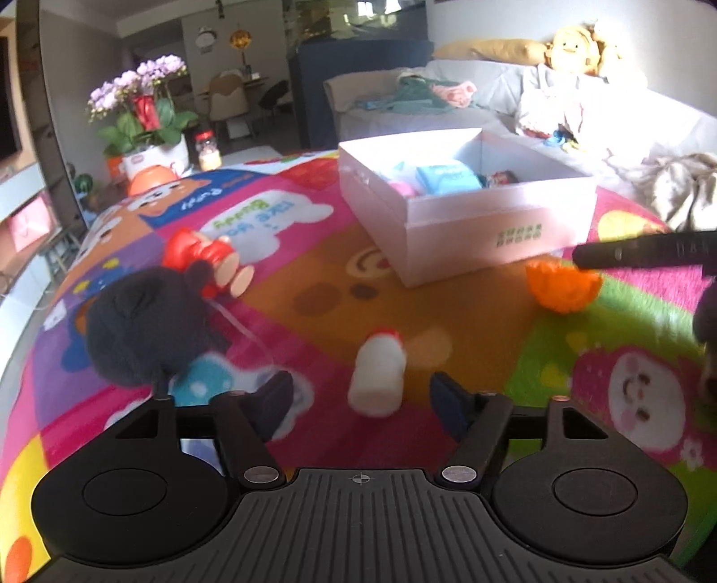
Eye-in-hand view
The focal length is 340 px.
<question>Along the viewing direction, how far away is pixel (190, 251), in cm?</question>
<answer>23.9 cm</answer>
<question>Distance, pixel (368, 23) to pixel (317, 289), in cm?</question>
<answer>249.3 cm</answer>
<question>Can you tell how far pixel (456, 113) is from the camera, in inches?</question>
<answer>49.7 in</answer>
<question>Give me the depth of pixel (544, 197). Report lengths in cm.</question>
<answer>23.1 cm</answer>
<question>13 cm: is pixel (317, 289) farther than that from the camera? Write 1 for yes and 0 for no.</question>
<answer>1</answer>
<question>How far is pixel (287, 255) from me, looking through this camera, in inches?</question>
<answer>11.9 in</answer>
